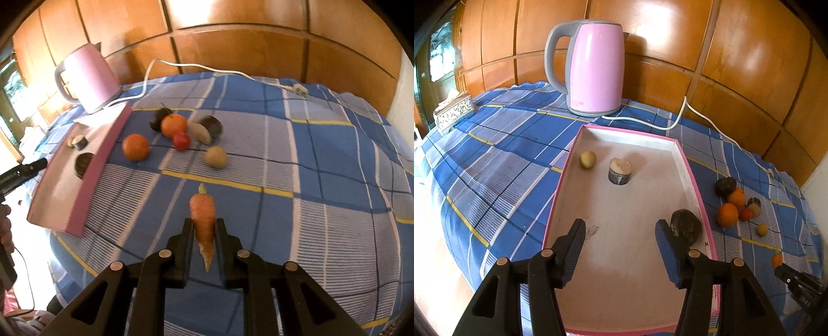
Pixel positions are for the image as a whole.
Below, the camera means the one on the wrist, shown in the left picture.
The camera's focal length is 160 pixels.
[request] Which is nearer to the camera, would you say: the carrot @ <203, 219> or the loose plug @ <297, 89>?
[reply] The carrot
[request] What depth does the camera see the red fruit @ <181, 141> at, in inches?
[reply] 8 inches
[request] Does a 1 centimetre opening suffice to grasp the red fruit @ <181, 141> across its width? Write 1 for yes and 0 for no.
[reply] 0
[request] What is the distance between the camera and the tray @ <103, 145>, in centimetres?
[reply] 22 centimetres
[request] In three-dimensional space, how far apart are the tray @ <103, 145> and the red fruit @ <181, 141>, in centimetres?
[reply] 13 centimetres
